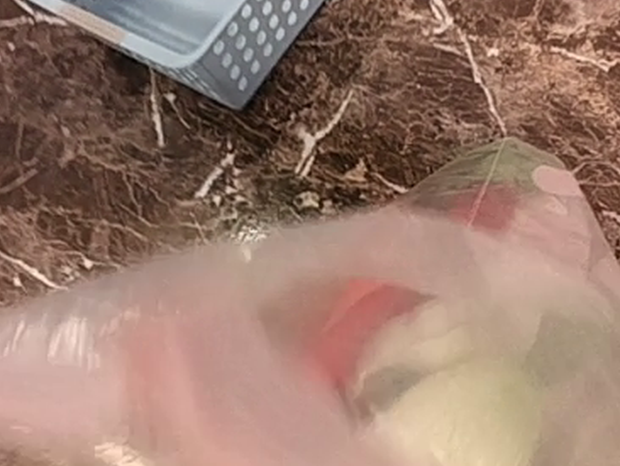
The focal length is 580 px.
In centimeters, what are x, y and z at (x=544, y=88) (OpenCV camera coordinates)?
(15.3, -9.3, 34.9)

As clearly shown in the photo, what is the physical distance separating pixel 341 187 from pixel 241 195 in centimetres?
6.8

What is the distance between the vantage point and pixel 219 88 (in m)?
0.366

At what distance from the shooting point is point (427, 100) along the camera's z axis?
369 mm

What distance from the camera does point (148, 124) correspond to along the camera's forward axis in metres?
0.423

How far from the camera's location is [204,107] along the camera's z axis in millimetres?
413

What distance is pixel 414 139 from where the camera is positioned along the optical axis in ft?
1.191

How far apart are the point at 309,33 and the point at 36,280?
27.8cm

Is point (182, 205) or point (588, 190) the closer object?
point (588, 190)

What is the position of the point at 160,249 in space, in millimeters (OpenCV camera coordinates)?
(-102, 12, 388)

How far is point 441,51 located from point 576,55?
0.308 feet

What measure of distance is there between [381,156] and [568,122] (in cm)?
12.3

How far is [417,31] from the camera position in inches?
15.21

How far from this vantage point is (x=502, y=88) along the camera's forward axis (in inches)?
14.07

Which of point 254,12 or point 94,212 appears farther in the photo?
point 94,212

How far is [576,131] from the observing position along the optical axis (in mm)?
336

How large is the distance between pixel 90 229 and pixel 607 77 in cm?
37.9

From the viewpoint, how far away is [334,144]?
377 mm

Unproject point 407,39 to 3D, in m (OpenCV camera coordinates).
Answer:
(0.068, -0.134, 0.386)

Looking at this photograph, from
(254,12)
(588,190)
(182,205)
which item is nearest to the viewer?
(588,190)

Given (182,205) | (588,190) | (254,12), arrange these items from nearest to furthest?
1. (588,190)
2. (254,12)
3. (182,205)
